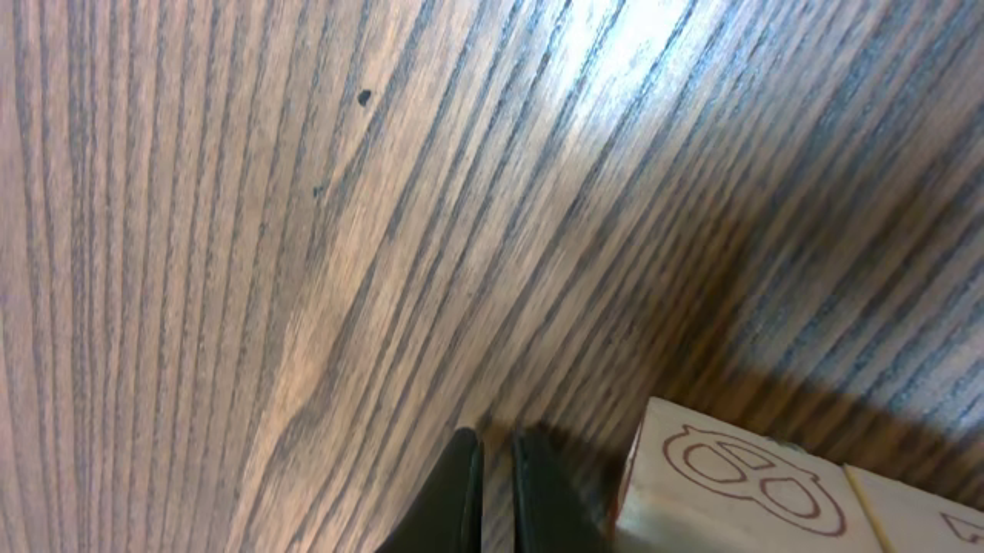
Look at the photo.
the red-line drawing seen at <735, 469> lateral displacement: right: 3.4 centimeters
